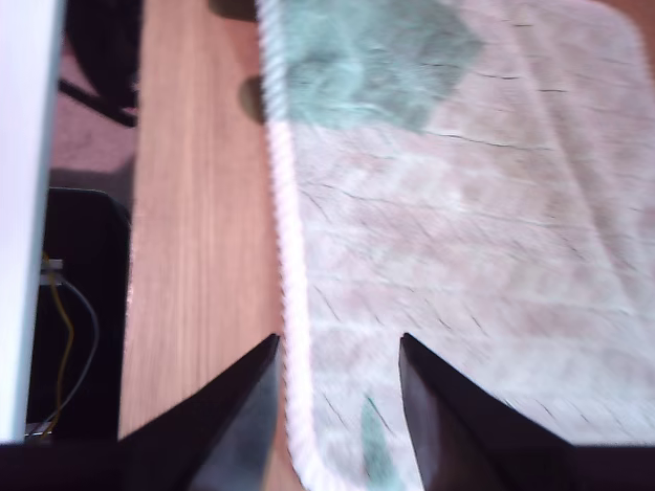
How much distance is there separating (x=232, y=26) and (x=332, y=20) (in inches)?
2.10

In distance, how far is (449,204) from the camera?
23.7 cm

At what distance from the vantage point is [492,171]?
0.829ft

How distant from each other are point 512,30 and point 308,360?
0.241 meters

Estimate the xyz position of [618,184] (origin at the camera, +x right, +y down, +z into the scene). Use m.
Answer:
(0.174, -0.036, 0.282)

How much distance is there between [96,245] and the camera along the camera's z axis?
2.478ft

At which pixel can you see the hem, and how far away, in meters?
(286, 259), 0.200 meters

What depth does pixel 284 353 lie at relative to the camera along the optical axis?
0.614 ft

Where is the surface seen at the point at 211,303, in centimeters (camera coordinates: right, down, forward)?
(-4.5, 2.2, 18.5)

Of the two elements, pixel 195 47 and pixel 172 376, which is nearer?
pixel 172 376

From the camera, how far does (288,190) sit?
210 millimetres

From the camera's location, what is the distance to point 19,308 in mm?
166

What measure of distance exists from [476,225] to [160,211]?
0.149 metres

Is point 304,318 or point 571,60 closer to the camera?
point 304,318

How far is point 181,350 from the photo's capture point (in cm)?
17.6

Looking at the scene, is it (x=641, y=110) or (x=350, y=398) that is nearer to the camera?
(x=350, y=398)

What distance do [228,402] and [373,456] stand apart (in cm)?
11.4

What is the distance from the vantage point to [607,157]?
0.287m
